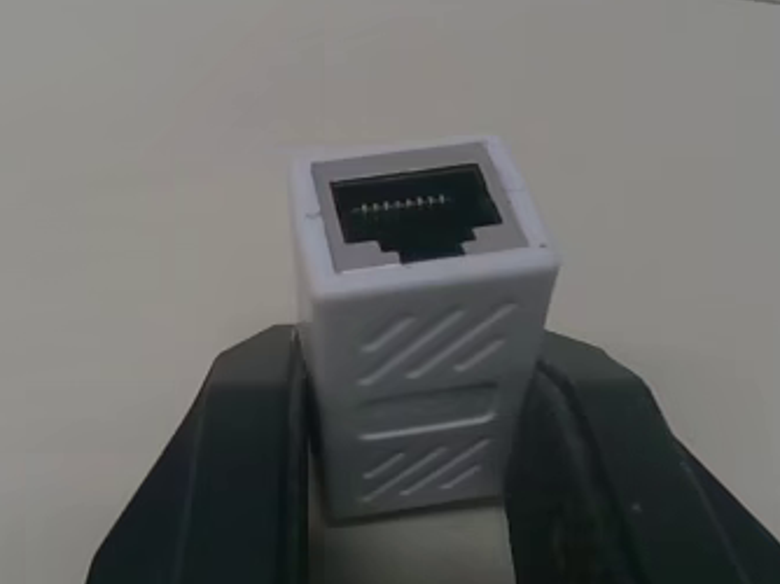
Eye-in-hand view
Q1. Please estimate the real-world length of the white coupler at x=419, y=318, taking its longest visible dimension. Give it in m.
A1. Around 0.036 meters

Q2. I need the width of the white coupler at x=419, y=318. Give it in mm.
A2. Around 21 millimeters

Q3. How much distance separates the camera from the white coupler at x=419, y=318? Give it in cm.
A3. Around 7.8 centimeters

